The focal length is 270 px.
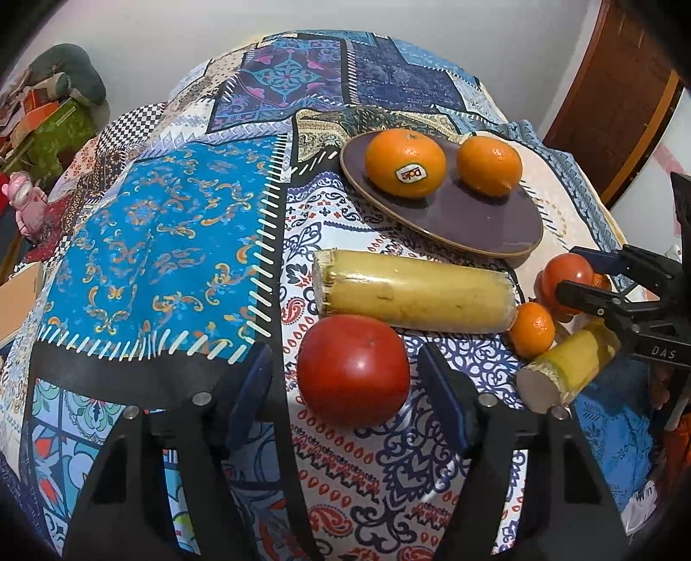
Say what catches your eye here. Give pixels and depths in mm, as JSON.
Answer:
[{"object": "quilt", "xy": [164, 241], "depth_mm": 146}]

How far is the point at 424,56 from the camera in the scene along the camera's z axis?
1.401ft

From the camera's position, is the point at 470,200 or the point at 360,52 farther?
the point at 360,52

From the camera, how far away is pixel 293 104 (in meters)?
0.306

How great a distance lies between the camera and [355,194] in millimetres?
198

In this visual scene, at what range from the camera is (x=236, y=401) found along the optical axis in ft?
0.237

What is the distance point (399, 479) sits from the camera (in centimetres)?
8.8

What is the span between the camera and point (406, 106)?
0.355m

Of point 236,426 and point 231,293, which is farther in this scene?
point 231,293

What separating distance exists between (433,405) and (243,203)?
0.601 ft

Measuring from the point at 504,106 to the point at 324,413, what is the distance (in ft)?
7.056

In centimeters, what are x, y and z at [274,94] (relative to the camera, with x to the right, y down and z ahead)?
(-10.8, -27.8, 32.1)

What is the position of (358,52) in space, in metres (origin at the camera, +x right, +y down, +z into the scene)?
(0.022, -0.432, 0.369)

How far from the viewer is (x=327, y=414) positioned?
0.293 feet

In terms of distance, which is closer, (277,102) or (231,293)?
(231,293)

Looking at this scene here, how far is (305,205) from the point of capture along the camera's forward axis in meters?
0.186

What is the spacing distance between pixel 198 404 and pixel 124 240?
0.170 metres

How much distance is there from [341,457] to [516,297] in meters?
0.156
